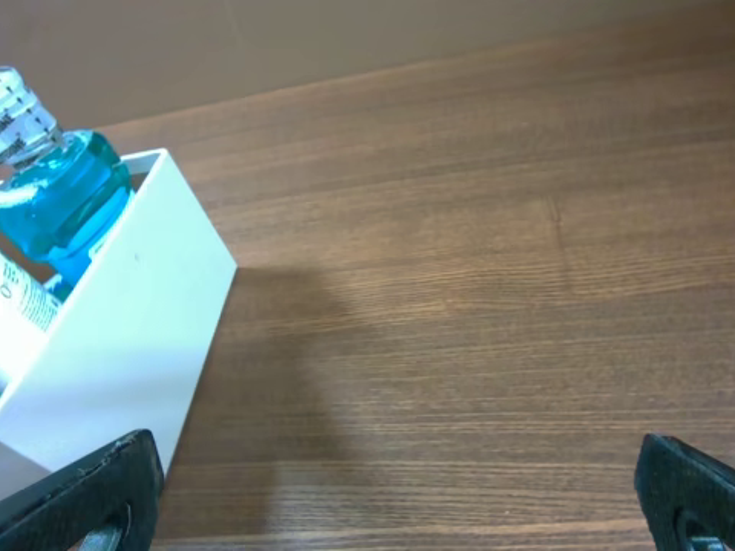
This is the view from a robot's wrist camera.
Q: Depth to the container @ 109,352, please.
(A) 35.2cm (B) 24.1cm
A: (B)
Q: Of the spot at 178,440 and the spot at 219,176, which has the smaller depth?
(A) the spot at 178,440 (B) the spot at 219,176
A: (A)
Q: Of the spot at 708,29 and the bottle @ 58,182, which sits deeper in the scene?
(A) the bottle @ 58,182 (B) the spot at 708,29
A: (B)
Q: Between the spot at 219,176 and the container @ 109,352, how far is it?
(A) 16.9cm (B) 75.4cm (C) 45.8cm (D) 27.8cm
A: (D)
Q: Which is nearest the camera out of the spot at 403,31 and the spot at 231,403?
(A) the spot at 403,31 (B) the spot at 231,403
A: (B)
Q: Tell me how far into the scene the spot at 650,199 sits, measured from the camera.
(A) 20.0cm (B) 32.0cm
A: (B)
Q: Roughly how far is the bottle @ 58,182 from the spot at 679,300 in the actual scene?
(A) 55.1cm (B) 32.1cm
A: (B)
Q: what is distance of the spot at 679,300 to the camera
(A) 134.4cm (B) 77.7cm (C) 44.9cm (D) 26.0cm
A: (D)
